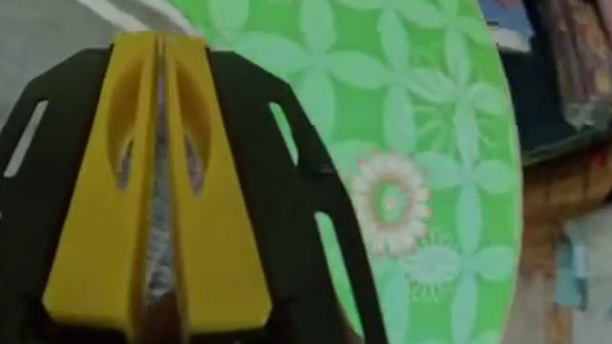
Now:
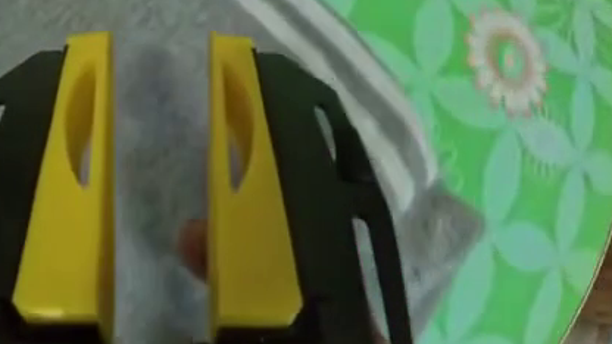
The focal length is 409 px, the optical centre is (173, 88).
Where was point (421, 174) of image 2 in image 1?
hidden
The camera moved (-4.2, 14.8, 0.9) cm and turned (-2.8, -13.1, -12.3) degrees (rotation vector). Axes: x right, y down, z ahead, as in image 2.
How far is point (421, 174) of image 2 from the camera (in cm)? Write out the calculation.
Same point in image 1: hidden, so can't triangulate
Estimated depth ~ 24.0 cm
